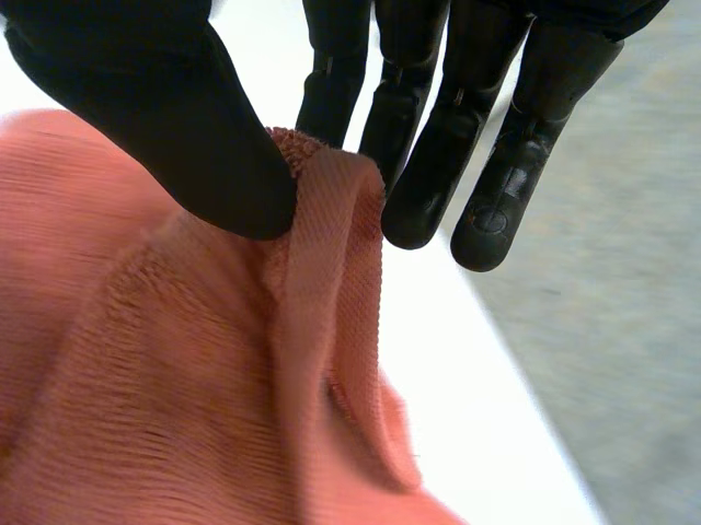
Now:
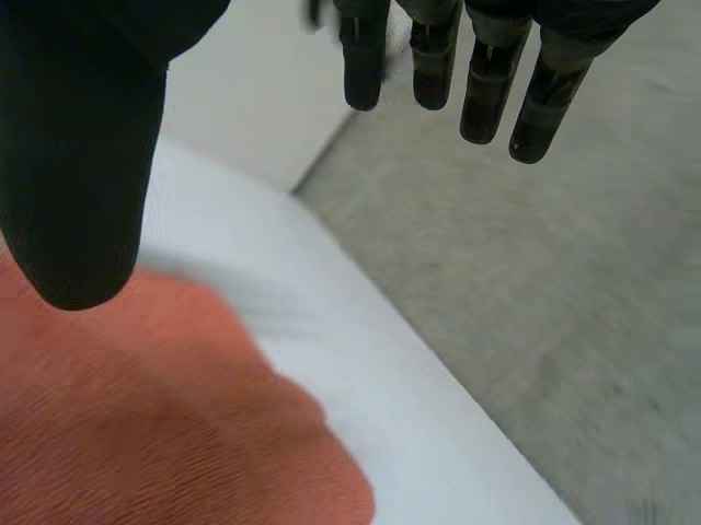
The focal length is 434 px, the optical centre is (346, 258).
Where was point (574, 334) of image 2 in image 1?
out of view
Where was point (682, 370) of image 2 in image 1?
out of view
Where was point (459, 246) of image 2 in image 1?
[589, 279]
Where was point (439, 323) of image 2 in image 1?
[544, 357]
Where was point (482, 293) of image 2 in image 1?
[606, 338]
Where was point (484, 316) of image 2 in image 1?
[602, 364]
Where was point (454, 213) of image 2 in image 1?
[591, 241]
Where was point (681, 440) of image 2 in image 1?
out of view
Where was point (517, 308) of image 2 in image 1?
[648, 366]
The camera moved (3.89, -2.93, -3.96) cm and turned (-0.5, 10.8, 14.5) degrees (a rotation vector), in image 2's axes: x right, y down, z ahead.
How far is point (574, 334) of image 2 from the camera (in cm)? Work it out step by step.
Match in image 1: out of view, so can't triangulate
Estimated depth ≈ 58.1 cm
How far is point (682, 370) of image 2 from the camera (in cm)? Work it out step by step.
Match in image 1: out of view, so can't triangulate
Estimated depth ≈ 50.6 cm
